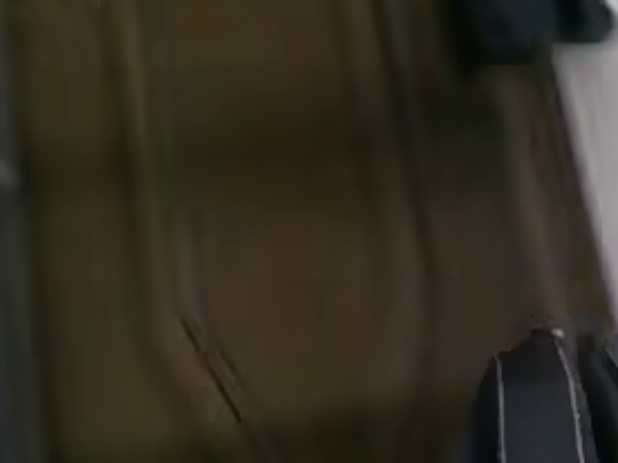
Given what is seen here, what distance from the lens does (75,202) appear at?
120mm

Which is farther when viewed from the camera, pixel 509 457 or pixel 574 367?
pixel 574 367

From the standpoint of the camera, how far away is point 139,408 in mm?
111

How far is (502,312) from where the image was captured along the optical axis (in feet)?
0.383

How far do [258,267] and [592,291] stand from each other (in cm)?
4.7

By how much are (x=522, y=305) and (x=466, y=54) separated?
0.129 ft

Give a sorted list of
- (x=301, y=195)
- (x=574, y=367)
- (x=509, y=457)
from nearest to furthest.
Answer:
(x=509, y=457)
(x=574, y=367)
(x=301, y=195)

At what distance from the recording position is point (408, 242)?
0.393 feet

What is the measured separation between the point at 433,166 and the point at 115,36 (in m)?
0.047

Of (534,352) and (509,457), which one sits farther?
(534,352)

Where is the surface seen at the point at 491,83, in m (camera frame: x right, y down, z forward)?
(0.027, -0.022, 0.130)

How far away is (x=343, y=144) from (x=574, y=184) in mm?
34

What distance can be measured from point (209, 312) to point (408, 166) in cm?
3.4

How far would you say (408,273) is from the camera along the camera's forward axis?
118 millimetres

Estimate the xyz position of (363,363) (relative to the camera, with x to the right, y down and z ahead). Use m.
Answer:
(0.007, 0.017, 0.113)

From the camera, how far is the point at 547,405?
0.074m

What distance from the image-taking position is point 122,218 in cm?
12.0

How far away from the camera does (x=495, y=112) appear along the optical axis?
0.128 metres

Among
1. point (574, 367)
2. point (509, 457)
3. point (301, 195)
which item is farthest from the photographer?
point (301, 195)

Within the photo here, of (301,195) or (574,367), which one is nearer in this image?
(574,367)

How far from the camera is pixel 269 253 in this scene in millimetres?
119

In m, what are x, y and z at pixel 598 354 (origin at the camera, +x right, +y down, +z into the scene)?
(0.031, 0.013, 0.090)
